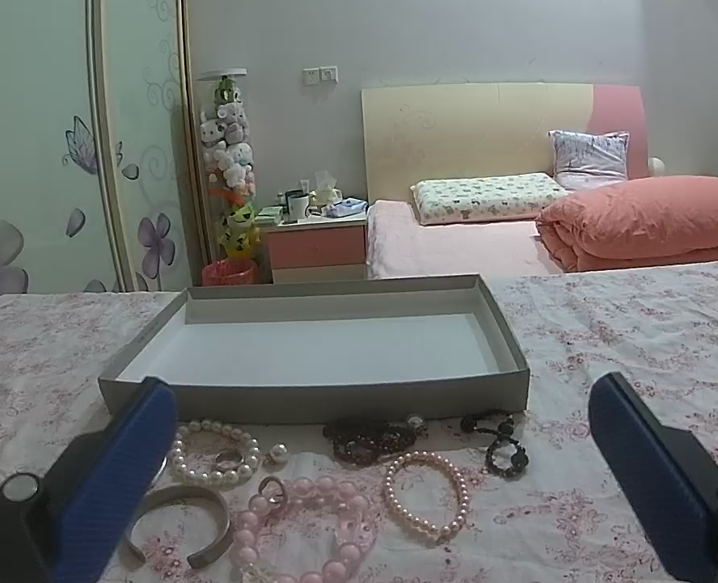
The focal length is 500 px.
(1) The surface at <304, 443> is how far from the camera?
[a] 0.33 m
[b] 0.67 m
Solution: [a] 0.33 m
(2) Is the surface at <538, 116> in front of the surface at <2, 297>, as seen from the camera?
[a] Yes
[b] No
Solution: [b] No
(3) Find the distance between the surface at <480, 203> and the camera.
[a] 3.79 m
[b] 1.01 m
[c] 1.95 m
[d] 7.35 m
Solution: [c] 1.95 m
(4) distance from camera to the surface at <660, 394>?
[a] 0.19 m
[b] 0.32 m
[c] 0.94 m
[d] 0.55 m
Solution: [b] 0.32 m
